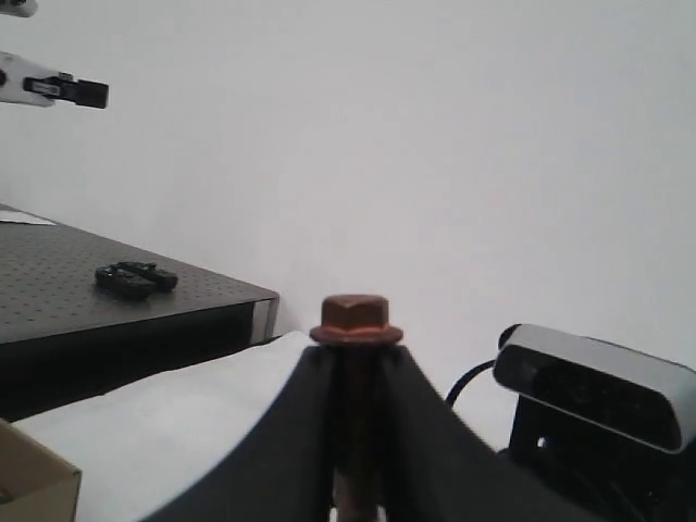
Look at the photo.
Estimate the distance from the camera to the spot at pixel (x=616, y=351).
About 218 mm
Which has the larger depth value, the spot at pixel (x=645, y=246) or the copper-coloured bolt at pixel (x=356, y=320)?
The spot at pixel (x=645, y=246)
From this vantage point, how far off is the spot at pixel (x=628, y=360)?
About 211 mm
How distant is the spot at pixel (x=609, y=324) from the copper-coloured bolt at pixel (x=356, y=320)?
About 668 mm
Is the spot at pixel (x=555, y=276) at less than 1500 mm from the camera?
Yes
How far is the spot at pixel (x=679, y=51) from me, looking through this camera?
About 642 mm
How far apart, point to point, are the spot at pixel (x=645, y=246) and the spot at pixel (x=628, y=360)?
About 521 mm
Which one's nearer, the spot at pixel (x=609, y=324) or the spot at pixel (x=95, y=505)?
The spot at pixel (x=95, y=505)
